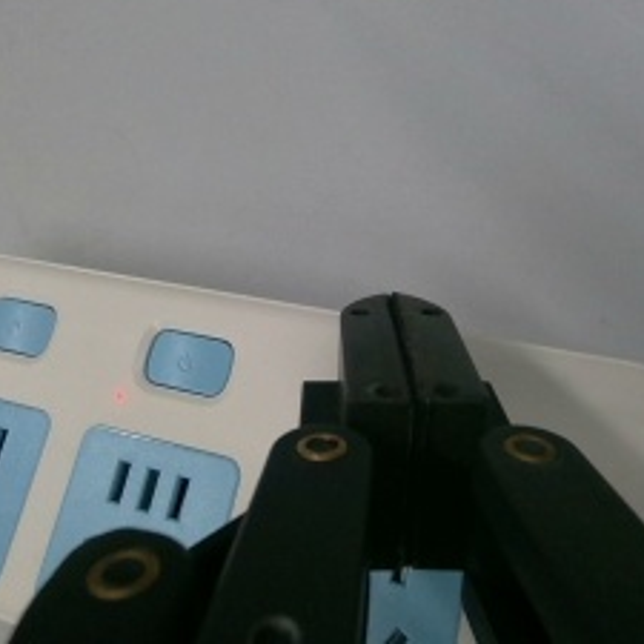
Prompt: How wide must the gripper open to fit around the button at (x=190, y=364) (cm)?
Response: I'd put it at 1.1cm.

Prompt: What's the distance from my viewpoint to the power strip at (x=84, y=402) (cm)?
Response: I'd estimate 12.4cm.

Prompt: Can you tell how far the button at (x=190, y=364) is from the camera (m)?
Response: It's roughly 0.121m from the lens.

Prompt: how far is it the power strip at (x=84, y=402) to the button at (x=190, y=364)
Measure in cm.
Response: roughly 2.3cm

